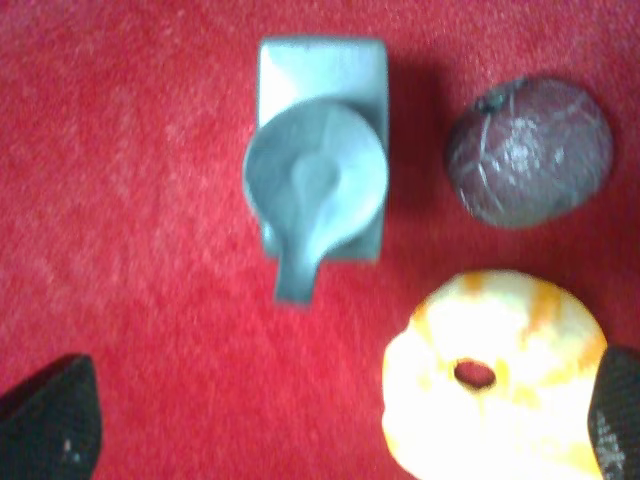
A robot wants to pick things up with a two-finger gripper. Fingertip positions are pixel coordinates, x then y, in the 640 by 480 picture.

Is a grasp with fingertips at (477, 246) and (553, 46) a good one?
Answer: Yes

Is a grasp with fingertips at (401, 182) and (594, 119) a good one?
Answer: No

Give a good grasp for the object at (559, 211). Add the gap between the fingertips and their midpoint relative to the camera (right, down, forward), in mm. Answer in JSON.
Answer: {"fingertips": [[471, 243], [558, 49]], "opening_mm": 79, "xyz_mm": [75, -33, 238]}

